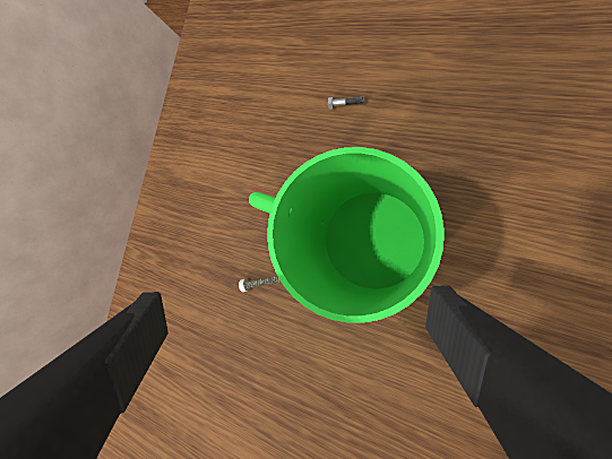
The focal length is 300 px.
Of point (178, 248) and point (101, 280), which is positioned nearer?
point (178, 248)

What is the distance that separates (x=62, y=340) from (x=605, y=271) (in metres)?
0.769

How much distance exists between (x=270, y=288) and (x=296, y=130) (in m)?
0.147

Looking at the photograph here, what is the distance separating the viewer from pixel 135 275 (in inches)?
12.81

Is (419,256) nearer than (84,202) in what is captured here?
Yes

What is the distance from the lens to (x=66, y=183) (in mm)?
496

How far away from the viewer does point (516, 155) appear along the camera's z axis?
8.72 inches

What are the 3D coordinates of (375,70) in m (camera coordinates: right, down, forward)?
(0.059, -0.137, 0.257)

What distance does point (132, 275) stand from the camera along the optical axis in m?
0.326

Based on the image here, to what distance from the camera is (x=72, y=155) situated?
49.4 centimetres

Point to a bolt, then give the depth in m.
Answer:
[248,284], 0.272 m

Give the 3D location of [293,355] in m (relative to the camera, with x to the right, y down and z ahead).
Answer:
(-0.011, 0.107, 0.263)

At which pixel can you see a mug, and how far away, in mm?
(354, 234), 249 mm

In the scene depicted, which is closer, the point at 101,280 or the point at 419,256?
the point at 419,256

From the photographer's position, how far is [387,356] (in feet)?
0.787

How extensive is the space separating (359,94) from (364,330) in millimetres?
198

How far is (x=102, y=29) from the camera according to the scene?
48.5cm

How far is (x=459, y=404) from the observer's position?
0.223 metres

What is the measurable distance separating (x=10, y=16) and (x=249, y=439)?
1.963 ft
